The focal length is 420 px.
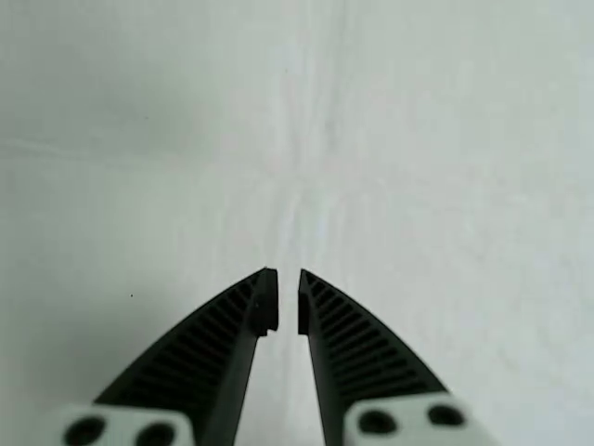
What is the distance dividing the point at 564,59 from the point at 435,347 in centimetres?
15.6

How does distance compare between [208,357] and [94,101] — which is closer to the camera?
[208,357]

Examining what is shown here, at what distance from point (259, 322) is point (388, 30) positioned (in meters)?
0.155

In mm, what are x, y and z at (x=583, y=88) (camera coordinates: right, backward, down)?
(136, -199, -64)

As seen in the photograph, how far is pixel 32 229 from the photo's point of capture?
0.234 meters

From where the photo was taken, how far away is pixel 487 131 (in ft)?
0.674

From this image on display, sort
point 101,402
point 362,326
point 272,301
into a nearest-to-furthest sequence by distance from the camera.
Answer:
point 101,402 → point 362,326 → point 272,301

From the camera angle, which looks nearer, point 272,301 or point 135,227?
point 272,301

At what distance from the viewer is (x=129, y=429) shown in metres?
0.071

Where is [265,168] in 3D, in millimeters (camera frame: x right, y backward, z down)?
(-16, -217, -29)

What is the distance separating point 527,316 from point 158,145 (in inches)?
8.36

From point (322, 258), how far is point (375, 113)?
0.079 metres

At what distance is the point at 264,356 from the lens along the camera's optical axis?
0.235 meters

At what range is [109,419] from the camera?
0.240ft

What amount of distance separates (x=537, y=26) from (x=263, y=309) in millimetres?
185

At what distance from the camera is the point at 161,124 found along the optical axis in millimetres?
218

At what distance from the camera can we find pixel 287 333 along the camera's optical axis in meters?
0.232

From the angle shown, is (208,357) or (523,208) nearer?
(208,357)

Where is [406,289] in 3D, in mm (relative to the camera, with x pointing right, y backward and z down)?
(58, -222, 35)

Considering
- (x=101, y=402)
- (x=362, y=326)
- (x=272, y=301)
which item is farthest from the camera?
(x=272, y=301)

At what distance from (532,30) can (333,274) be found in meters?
0.151

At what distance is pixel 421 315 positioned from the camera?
0.224 meters

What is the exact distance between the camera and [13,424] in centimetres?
25.8
